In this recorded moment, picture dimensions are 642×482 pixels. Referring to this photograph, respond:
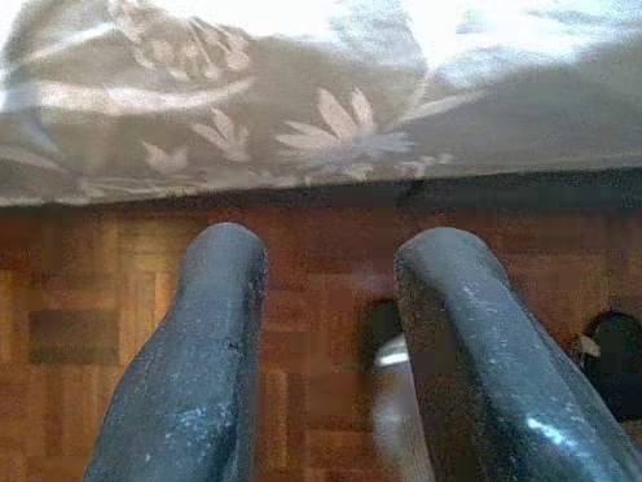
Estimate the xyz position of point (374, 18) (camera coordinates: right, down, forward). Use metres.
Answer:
(0.025, -0.105, 0.243)

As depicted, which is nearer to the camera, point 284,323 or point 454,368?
point 454,368

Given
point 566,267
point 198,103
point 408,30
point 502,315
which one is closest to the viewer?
point 502,315

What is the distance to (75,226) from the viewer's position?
0.72 meters

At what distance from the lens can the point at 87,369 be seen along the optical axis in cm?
72.0

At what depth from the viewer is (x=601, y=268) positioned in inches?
27.54

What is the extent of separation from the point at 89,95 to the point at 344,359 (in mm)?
513

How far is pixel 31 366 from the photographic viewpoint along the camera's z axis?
28.48 inches

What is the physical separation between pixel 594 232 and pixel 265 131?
564 millimetres

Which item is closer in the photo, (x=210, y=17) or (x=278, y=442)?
(x=210, y=17)

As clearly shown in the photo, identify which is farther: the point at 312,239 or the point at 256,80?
the point at 312,239

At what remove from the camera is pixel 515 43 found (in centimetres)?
24.6

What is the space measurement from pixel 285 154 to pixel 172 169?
0.07 metres

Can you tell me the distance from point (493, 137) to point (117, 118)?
216mm

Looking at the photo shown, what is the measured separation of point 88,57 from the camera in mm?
266

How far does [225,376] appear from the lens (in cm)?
6.1

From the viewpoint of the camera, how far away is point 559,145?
0.31 metres

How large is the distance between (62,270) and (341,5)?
62.7 centimetres

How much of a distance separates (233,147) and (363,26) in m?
0.11

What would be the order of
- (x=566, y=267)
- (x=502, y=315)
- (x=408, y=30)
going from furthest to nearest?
(x=566, y=267) → (x=408, y=30) → (x=502, y=315)

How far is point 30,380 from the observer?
72.4cm

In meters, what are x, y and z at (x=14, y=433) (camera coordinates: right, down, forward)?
(-0.442, 0.278, 0.727)

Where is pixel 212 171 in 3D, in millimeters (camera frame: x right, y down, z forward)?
(-70, -45, 332)
